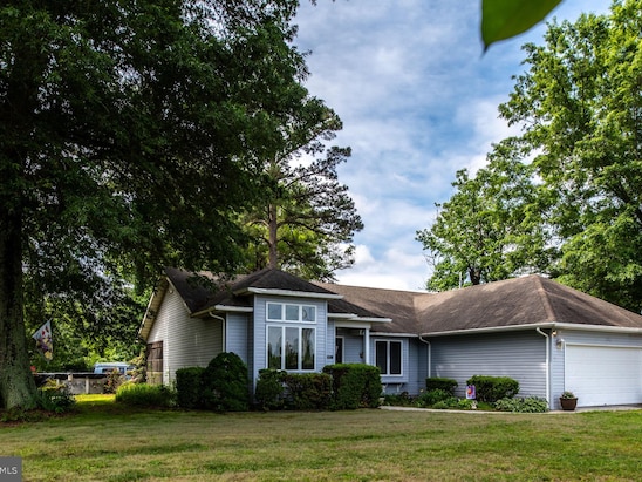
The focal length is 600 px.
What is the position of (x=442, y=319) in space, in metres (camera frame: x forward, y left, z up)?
(20.72, -4.20, -2.72)

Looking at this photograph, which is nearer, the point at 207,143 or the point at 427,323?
the point at 207,143

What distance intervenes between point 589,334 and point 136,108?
13826 millimetres

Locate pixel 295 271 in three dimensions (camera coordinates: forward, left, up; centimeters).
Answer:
(3031, 128, -154)

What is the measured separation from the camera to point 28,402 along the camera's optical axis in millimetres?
12632

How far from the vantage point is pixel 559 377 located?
54.2ft

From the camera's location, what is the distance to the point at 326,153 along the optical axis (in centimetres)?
2561

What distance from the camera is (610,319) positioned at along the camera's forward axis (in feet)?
59.0

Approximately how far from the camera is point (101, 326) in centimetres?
1637

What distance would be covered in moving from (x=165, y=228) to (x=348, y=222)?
14.1 m

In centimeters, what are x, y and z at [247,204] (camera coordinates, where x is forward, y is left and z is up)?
(1399, 172, 85)

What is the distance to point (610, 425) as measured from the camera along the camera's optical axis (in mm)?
11428

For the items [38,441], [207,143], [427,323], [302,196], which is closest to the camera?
[38,441]

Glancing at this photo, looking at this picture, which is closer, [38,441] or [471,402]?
[38,441]

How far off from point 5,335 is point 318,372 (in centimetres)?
786

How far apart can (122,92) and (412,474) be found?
881 centimetres

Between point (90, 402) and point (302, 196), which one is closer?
point (90, 402)

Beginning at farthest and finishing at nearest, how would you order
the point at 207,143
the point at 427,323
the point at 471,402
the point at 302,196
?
the point at 302,196 → the point at 427,323 → the point at 471,402 → the point at 207,143

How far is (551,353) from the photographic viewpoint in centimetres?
1653

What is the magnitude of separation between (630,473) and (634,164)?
53.9 feet

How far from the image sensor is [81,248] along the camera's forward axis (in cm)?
1243

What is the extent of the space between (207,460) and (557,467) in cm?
423

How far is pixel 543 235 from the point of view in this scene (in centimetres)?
2508
